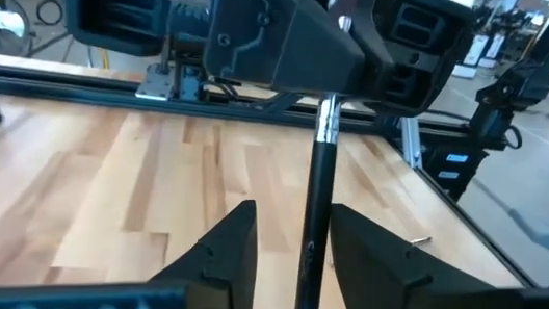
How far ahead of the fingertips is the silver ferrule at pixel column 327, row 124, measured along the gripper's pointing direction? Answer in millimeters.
6 mm
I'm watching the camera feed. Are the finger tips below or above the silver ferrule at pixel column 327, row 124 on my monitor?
below
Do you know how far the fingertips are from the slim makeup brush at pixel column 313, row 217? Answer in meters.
0.006 m
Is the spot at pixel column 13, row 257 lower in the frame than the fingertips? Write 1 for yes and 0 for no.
1
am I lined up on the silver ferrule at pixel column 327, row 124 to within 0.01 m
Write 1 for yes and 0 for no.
0
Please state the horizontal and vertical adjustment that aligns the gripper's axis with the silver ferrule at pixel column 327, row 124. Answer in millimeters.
right by 9 mm, then up by 29 mm
